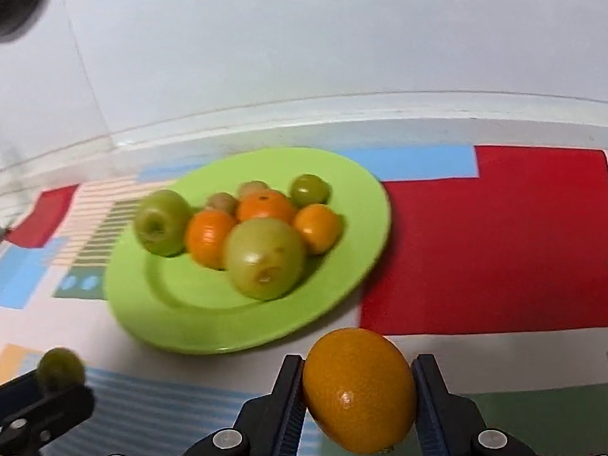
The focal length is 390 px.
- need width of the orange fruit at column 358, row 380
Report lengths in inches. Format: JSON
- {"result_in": 1.2}
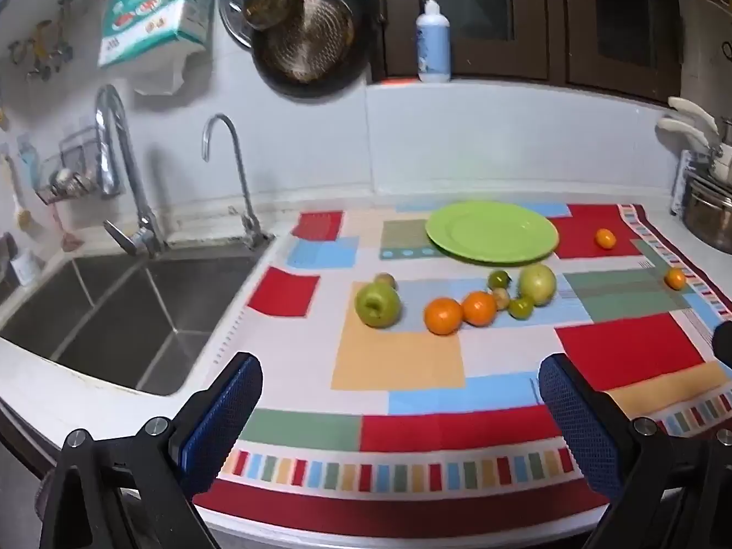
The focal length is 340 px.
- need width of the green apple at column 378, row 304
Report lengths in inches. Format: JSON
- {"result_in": 1.9}
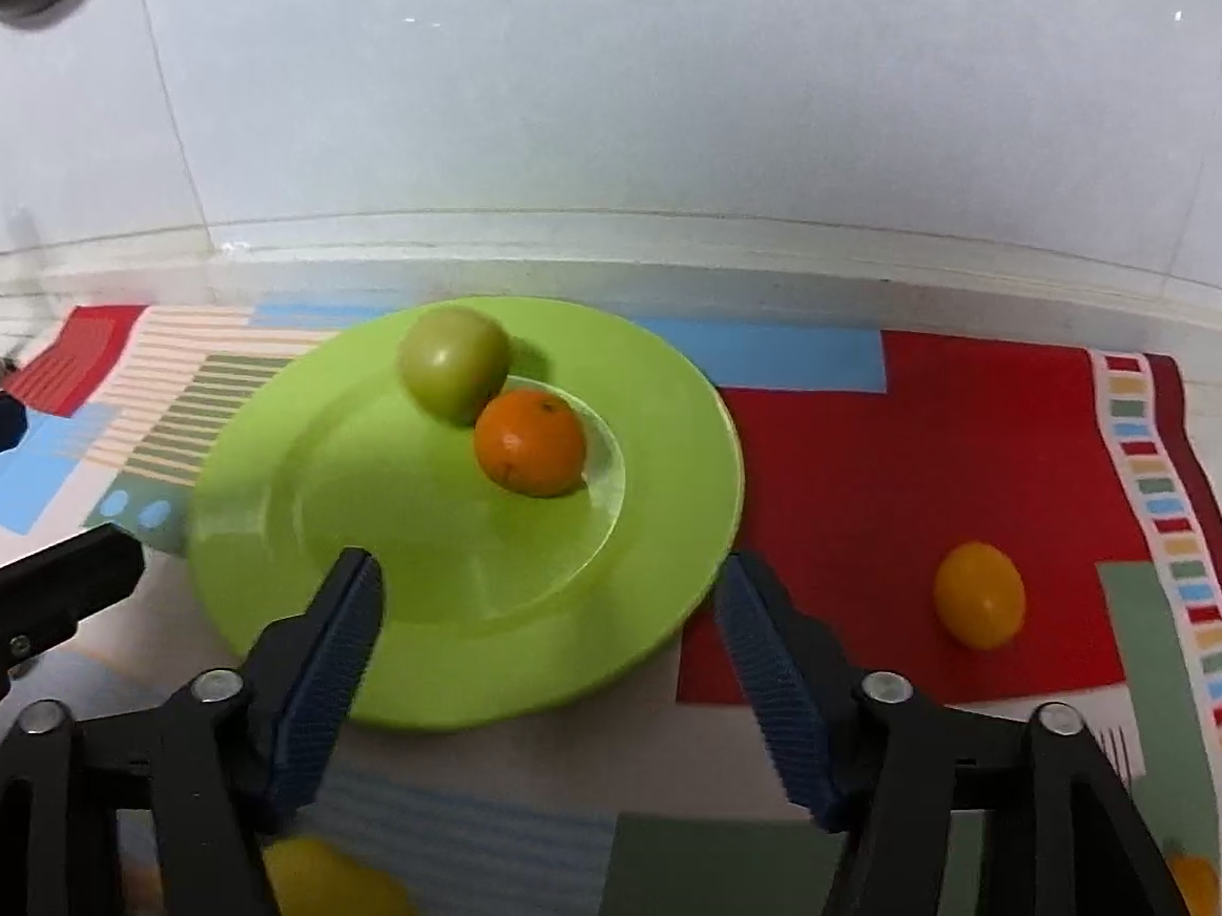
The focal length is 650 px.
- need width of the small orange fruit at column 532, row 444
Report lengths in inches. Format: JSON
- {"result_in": 1.6}
